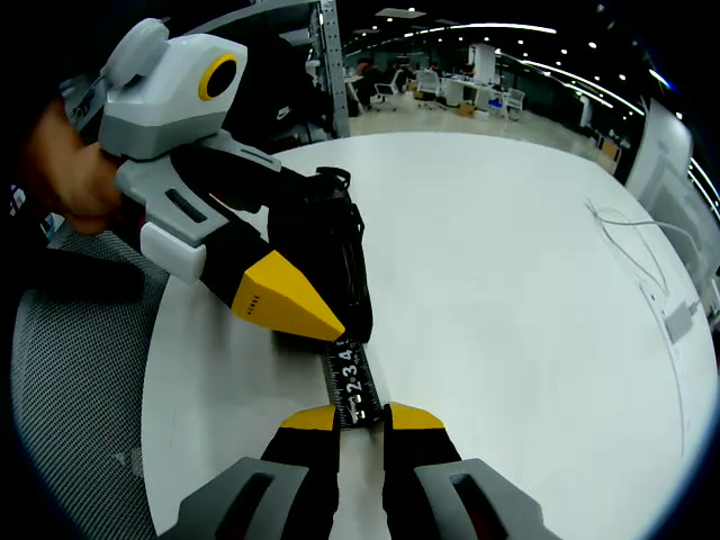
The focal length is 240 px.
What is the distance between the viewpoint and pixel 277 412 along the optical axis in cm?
12.4

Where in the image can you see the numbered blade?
[351,384]

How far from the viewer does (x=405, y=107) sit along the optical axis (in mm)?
3096

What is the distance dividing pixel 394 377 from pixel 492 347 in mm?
67

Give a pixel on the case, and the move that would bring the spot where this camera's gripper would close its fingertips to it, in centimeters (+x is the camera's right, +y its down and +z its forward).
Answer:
(327, 258), offset (-2.1, -7.5, -0.8)

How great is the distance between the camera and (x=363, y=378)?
0.114 metres

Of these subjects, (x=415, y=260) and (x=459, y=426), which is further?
(x=415, y=260)

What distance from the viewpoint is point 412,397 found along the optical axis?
12.4 centimetres

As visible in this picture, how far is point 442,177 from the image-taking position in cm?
25.3

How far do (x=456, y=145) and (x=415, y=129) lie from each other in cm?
263.7

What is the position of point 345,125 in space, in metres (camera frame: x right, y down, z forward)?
(-0.070, -0.712, 0.890)

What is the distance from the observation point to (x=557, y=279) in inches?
6.18

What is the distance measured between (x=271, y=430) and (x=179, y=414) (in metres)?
0.081

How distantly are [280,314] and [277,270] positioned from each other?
0.056 ft

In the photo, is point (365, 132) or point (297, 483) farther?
point (365, 132)

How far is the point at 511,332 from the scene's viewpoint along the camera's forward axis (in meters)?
0.138

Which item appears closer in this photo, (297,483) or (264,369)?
(297,483)

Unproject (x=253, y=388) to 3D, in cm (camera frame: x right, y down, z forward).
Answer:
(-7.0, 6.7, 13.3)

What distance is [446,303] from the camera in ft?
0.514
